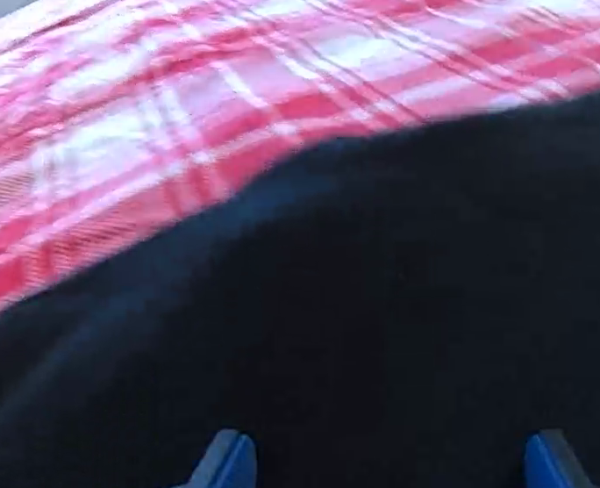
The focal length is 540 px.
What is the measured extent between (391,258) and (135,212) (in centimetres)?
12.4

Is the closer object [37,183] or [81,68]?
[37,183]

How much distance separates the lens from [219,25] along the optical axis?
0.42 meters

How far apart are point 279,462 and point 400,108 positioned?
0.609ft

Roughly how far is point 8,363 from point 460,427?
126 millimetres

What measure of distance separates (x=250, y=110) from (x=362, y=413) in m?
0.19

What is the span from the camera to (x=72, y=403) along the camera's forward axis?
12.2 cm

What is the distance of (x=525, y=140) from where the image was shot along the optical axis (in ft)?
0.55

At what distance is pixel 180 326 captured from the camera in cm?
13.1

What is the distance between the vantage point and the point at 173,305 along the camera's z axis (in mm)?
136

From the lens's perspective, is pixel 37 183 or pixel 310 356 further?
pixel 37 183

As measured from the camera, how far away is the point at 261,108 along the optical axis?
270 millimetres

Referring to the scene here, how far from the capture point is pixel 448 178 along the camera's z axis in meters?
0.16

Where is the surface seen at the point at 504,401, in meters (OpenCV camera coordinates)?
(0.045, 0.035, 0.109)

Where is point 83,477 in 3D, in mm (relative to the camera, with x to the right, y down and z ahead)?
(-53, 52, 111)

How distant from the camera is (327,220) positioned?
145mm

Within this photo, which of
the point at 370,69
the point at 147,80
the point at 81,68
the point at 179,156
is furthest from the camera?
the point at 81,68

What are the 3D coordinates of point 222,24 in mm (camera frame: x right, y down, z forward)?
(-71, -187, 429)

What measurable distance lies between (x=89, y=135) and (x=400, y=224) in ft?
0.74

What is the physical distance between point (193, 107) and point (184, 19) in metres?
0.24

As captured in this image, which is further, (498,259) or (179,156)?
(179,156)

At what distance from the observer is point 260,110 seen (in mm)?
268

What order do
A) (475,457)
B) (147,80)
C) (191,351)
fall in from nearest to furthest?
(475,457) < (191,351) < (147,80)
